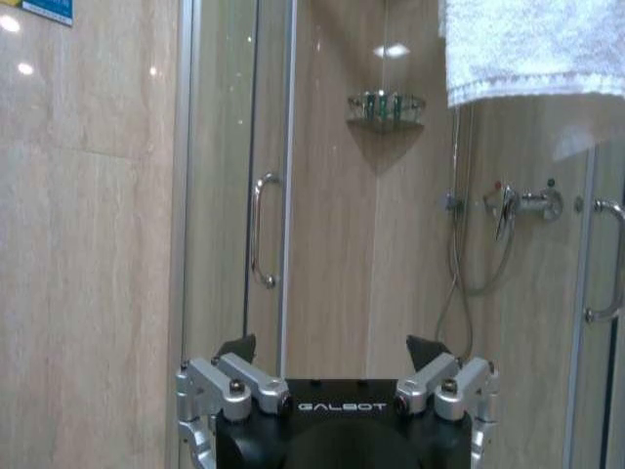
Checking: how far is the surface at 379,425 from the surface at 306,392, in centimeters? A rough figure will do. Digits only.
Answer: 3
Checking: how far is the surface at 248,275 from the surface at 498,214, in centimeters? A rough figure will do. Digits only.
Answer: 84
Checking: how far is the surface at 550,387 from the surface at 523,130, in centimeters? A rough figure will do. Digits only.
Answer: 58
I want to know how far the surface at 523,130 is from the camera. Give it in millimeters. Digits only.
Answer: 972
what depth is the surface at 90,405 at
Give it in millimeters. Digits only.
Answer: 787
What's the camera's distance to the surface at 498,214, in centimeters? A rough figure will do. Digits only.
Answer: 102
